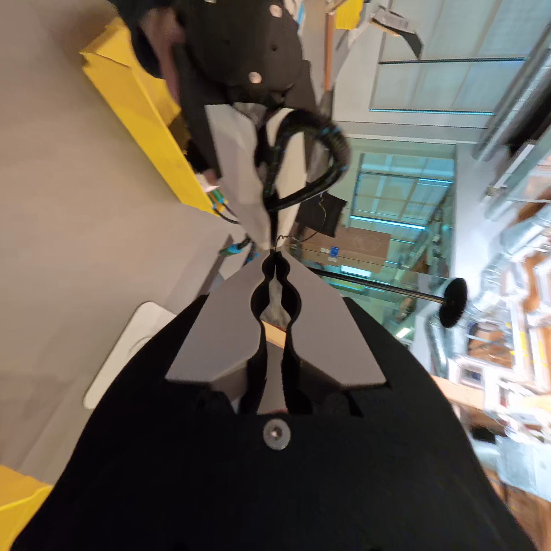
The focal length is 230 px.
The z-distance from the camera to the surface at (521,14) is 304.9 cm.
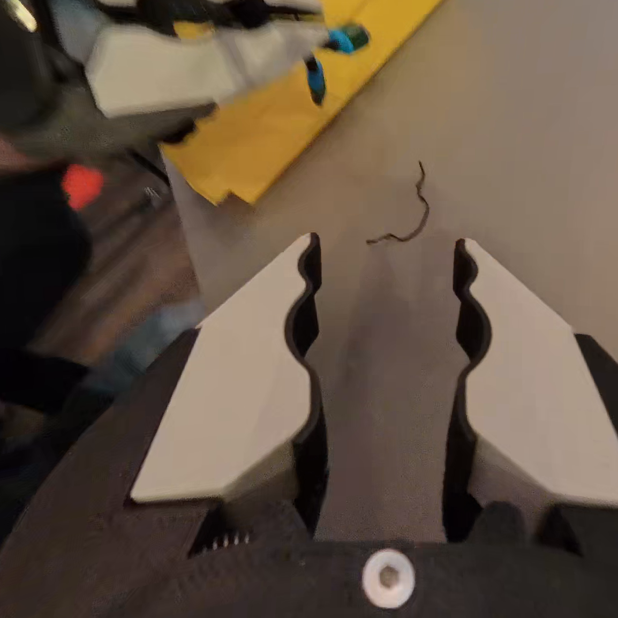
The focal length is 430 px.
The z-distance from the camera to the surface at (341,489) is 21.6 cm.
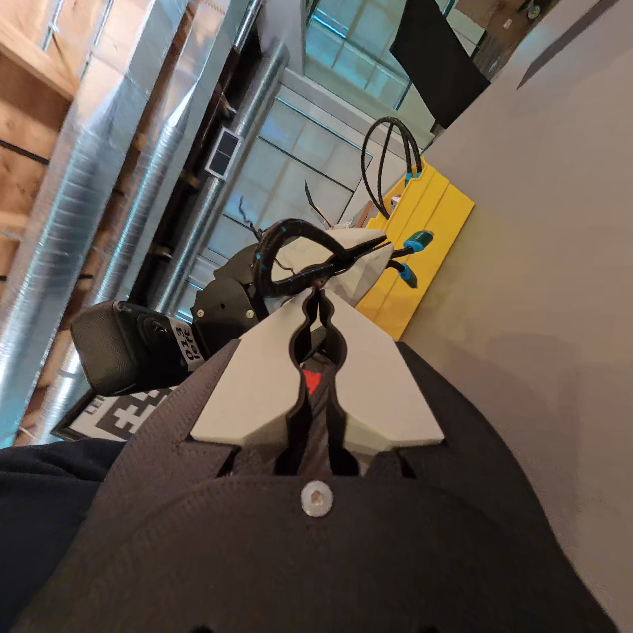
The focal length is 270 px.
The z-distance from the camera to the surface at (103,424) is 66.6 cm.
